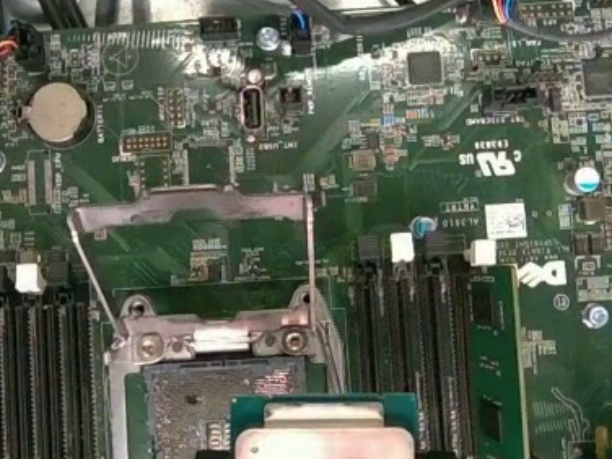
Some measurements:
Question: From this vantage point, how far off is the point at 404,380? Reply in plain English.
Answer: Somewhere near 208 mm.

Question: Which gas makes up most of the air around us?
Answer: Nitrogen

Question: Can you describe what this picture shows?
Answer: A green computer motherboard is seen from above, with an open metal processor socket frame, memory slots on both sides, a round silver battery and a processor held near the bottom edge.

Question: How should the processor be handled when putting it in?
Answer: Hold it by its edges and lower it straight down without touching the contacts.

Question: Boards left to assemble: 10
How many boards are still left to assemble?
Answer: There are 10 boards left to assemble.

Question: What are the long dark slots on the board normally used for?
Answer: Holding memory modules

